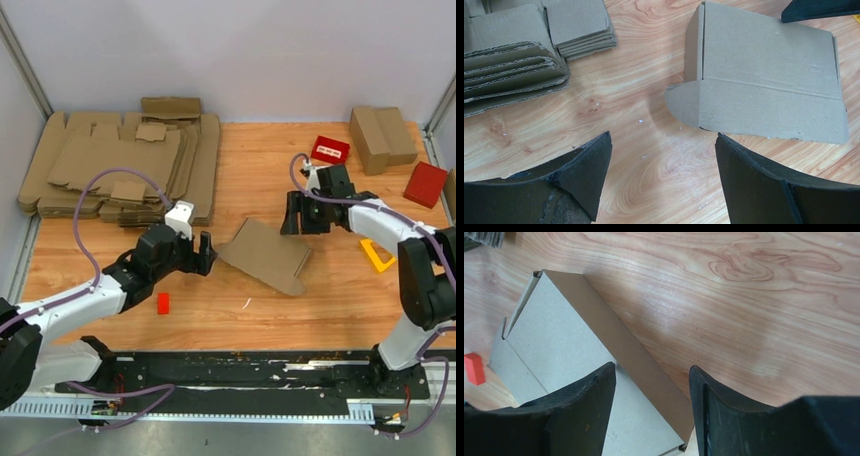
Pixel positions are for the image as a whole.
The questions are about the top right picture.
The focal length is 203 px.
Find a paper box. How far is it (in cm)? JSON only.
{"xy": [767, 79], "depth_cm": 21.1}
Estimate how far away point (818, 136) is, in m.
0.21
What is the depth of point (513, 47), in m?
0.14
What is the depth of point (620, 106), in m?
0.23
